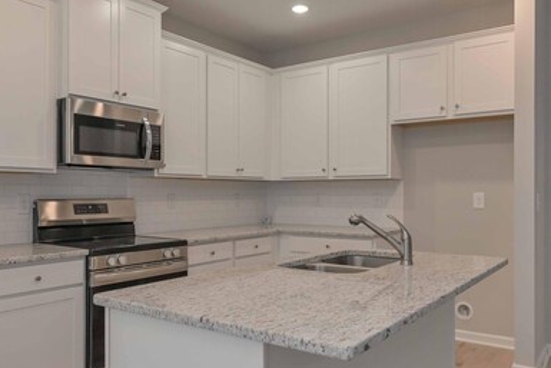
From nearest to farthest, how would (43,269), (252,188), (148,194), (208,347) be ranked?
(208,347) → (43,269) → (148,194) → (252,188)

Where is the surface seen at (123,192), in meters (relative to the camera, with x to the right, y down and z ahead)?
(-1.12, 0.06, 3.71)

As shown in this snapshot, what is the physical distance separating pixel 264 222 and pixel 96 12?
105 inches

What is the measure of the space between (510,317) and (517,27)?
2152 millimetres

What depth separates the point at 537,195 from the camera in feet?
11.0

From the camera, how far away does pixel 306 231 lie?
421 centimetres

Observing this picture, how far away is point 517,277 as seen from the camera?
130 inches

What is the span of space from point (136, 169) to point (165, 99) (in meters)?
0.59

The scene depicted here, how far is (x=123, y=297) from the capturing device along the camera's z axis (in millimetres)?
1526

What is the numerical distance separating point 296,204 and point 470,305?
178 centimetres

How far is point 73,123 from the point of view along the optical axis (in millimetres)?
2907

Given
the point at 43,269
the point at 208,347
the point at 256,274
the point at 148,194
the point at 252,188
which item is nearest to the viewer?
the point at 208,347

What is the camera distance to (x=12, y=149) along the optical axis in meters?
2.72

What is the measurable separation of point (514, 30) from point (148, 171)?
8.88 feet

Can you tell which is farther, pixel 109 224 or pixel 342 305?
pixel 109 224

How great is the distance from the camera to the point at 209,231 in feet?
13.7

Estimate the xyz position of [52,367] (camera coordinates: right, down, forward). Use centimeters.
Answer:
(-117, 96, 265)

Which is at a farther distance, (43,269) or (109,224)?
(109,224)

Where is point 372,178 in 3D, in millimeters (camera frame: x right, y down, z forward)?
(811, -49, 4237)

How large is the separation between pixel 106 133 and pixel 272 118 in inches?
76.5

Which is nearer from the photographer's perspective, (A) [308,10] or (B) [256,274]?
(B) [256,274]

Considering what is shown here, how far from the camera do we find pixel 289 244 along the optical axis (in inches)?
171

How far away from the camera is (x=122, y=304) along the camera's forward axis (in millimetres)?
1468
